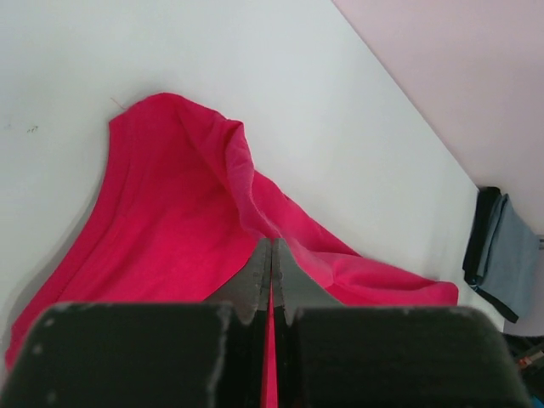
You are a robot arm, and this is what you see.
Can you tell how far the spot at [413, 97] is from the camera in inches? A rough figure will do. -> 23
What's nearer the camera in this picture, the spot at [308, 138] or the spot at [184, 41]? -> spot at [184, 41]
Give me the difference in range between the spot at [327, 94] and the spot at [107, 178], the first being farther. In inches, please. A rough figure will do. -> 7
